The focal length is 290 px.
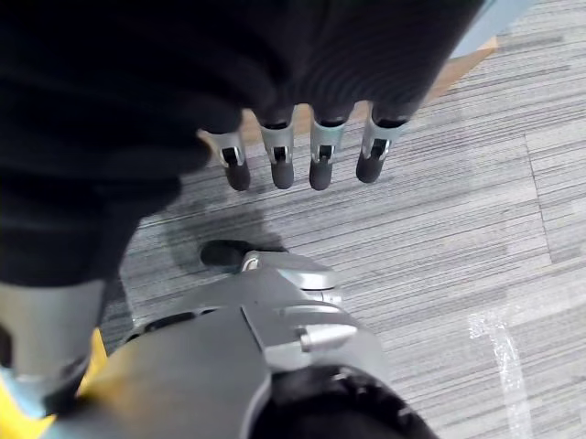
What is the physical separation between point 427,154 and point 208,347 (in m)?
0.607

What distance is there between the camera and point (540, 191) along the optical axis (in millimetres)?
610

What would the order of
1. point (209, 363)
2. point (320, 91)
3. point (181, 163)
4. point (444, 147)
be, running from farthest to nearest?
point (444, 147)
point (209, 363)
point (320, 91)
point (181, 163)

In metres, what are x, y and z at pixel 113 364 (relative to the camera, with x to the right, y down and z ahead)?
(-0.074, 0.058, 0.130)

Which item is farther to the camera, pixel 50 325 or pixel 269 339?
pixel 269 339

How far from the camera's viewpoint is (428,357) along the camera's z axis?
601 millimetres

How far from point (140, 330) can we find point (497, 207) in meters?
0.702

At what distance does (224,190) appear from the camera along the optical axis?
0.532 meters

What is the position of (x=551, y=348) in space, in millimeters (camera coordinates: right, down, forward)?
(585, 247, 619)

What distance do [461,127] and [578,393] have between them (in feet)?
2.106

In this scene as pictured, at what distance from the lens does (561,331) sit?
619mm

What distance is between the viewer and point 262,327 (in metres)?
0.131

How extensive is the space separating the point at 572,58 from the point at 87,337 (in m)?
0.957

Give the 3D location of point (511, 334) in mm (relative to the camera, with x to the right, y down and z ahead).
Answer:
(489, 211, 612)

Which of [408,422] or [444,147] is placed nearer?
[408,422]

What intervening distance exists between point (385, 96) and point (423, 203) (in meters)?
0.563

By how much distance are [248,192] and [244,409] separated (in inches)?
18.46

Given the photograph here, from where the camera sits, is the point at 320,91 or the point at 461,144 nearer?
the point at 320,91

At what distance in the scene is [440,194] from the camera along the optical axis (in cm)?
59.4

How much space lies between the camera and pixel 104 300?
0.251 ft

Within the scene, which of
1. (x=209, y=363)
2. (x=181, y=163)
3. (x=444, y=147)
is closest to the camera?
(x=181, y=163)

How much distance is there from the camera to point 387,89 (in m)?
0.088

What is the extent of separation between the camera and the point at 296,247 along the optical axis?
22.28 inches
